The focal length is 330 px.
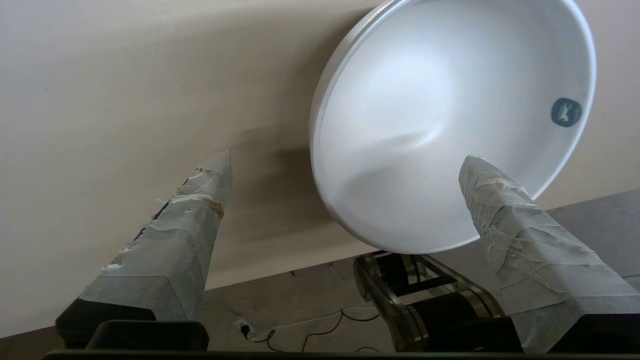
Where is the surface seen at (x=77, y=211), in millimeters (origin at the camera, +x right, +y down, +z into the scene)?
(-136, 15, 180)

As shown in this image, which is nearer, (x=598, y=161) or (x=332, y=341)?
(x=598, y=161)

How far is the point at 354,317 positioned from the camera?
1635 mm

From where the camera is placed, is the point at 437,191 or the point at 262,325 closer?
the point at 437,191

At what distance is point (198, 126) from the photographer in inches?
6.80

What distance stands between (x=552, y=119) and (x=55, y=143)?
236mm

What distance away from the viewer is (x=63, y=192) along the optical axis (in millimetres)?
173

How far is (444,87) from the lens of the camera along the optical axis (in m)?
0.17

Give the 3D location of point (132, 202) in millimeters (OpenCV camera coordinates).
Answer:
(-107, 10, 185)

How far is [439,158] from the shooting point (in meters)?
0.18

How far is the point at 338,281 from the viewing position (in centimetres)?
154.8

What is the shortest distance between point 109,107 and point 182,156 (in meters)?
0.04

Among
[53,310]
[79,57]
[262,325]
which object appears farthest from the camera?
[262,325]

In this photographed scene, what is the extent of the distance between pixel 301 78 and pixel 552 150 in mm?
125

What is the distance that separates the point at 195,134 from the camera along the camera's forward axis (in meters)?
0.17

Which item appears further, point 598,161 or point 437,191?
point 598,161

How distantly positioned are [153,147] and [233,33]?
0.07 metres

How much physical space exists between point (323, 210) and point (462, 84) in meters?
0.11

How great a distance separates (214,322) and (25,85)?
158.1 cm

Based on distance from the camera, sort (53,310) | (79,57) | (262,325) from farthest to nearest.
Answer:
(262,325) → (53,310) → (79,57)

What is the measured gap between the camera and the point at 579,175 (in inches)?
10.10

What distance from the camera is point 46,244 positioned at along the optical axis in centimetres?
18.6

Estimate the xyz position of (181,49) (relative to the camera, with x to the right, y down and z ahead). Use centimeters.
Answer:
(-6.6, -6.4, 15.4)
